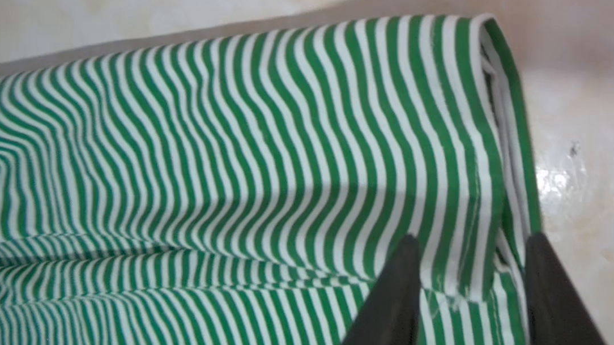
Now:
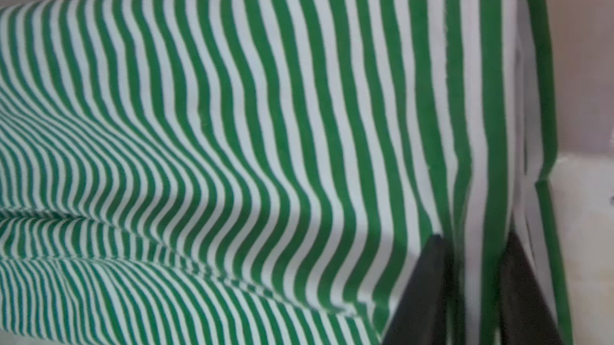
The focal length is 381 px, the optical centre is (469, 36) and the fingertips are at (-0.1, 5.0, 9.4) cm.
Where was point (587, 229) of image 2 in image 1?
[557, 182]
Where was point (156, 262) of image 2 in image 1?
[186, 285]
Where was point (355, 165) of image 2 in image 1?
[380, 157]
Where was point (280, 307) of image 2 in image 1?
[304, 293]
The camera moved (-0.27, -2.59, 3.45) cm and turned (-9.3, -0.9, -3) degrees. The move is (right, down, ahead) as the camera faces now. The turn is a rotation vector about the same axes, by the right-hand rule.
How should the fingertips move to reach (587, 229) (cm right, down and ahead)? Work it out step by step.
In image 1: (557, 182)
Lens distortion: small
Corrected for the turn = (557, 182) rotated by (9.3, 0.9, 3) degrees = (553, 119)
Shift in y = 119 - 229 = -110 px
Pixels from centre = 119 - 36 = 83 px
Depth = (focal length × move down - pixels from centre × move ahead) / shift = (381 × (-2.59) - 83 × 3.45) / (-110) = (-986.79 - 286.35) / (-110) = -1273.14 / (-110) = 11.6 cm
Right of the camera ≈ 3.6 cm
Down from the camera ≈ 5.5 cm
Offset = (right, down, depth) - fingertips = (3.6, 5.5, 11.6) - (-0.1, 5.0, 9.4) = (3.7, 0.5, 2.2) cm
Would closing now pinch that exact spot? no
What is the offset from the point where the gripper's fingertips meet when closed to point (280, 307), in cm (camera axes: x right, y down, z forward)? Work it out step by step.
In image 1: (304, 293)
Lens distortion: small
Corrected for the turn = (304, 293) rotated by (9.3, 0.9, 3) degrees = (314, 202)
Shift in y = 202 - 307 = -105 px
Pixels from centre = 202 - 36 = 166 px
Depth = (focal length × move down - pixels from centre × move ahead) / shift = (381 × (-2.59) - 166 × 3.45) / (-105) = (-986.79 - 572.7) / (-105) = -1559.49 / (-105) = 14.9 cm
Right of the camera ≈ -7.4 cm
Down from the camera ≈ 9.9 cm
Offset = (right, down, depth) - fingertips = (-7.4, 9.9, 14.9) - (-0.1, 5.0, 9.4) = (-7.3, 4.9, 5.5) cm
Would closing now pinch that exact spot? no
